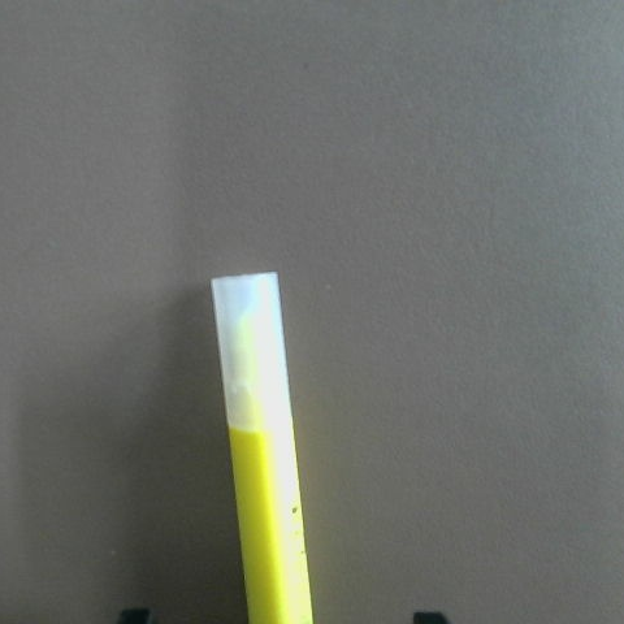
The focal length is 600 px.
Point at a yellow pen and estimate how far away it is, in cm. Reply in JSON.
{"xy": [247, 302], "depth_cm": 14.1}
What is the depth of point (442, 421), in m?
0.153
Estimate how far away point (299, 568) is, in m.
0.145
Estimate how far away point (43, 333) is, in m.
0.151
